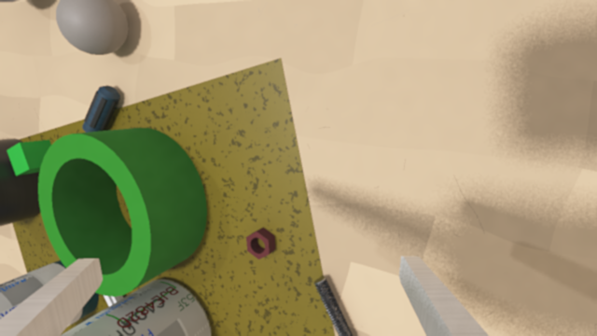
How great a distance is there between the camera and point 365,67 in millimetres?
172

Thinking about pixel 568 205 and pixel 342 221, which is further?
pixel 342 221

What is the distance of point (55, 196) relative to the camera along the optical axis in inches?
9.01

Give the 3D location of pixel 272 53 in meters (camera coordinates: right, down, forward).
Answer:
(-0.015, -0.065, 0.192)

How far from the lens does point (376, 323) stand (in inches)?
7.70

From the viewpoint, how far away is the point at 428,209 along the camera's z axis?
171 millimetres

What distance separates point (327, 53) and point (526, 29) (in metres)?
0.088

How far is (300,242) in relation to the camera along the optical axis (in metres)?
0.207

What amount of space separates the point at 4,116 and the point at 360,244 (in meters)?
0.352

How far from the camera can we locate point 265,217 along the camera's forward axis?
0.215 m

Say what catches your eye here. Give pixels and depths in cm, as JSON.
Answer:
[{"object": "nut", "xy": [256, 245], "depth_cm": 21.7}, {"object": "ball", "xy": [92, 25], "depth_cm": 20.4}, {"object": "block", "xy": [28, 156], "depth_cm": 28.0}, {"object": "bolt", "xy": [332, 307], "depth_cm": 19.5}, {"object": "screwdriver", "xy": [101, 109], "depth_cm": 24.1}]

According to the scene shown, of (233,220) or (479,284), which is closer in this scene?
(479,284)

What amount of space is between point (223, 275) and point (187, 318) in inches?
1.47

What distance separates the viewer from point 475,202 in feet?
0.530

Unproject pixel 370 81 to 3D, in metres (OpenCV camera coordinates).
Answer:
(0.037, -0.044, 0.172)

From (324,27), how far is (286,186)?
0.091 metres

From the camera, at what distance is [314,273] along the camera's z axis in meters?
0.207

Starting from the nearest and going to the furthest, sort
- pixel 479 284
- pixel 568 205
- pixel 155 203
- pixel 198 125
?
pixel 568 205 → pixel 479 284 → pixel 155 203 → pixel 198 125
